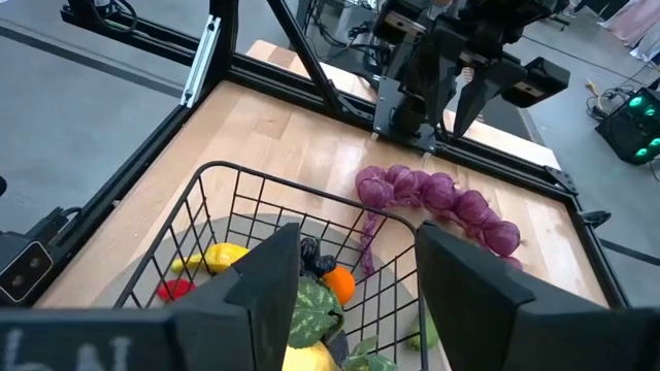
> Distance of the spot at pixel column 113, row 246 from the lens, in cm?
Approximately 36.4 cm.
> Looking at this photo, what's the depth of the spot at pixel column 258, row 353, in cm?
Approximately 6.9 cm.
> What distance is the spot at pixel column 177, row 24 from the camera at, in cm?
Approximately 223.0 cm.
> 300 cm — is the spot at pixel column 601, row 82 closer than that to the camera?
No.
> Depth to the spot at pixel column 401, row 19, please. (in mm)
Approximately 306 mm.
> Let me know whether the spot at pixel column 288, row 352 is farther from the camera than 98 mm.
Yes.
